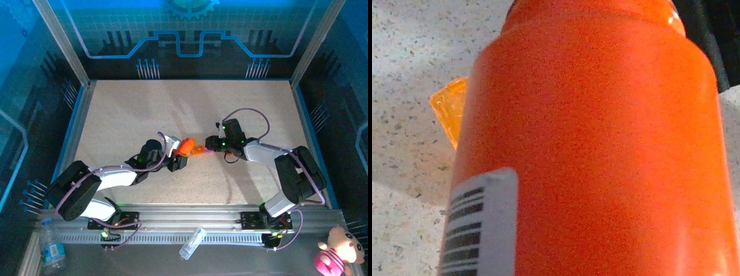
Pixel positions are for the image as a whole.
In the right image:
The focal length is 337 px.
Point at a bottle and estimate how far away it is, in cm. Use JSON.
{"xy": [602, 177], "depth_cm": 4.6}
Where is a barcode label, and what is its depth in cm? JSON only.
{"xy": [474, 272], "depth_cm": 4.7}
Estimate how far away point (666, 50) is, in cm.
5.5
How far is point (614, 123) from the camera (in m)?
0.048
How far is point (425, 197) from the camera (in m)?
0.172
